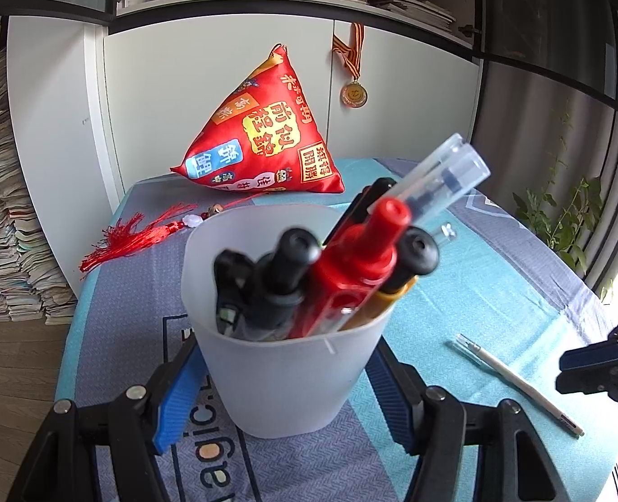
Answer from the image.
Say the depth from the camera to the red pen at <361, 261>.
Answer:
The depth is 0.046 metres.
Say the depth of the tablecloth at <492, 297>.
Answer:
The depth is 0.219 metres.
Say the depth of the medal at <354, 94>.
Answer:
The depth is 0.599 metres.
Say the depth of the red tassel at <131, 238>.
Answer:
The depth is 0.237 metres.
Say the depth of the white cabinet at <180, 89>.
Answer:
The depth is 0.483 metres.
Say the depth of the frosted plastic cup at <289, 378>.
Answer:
The depth is 0.072 metres.
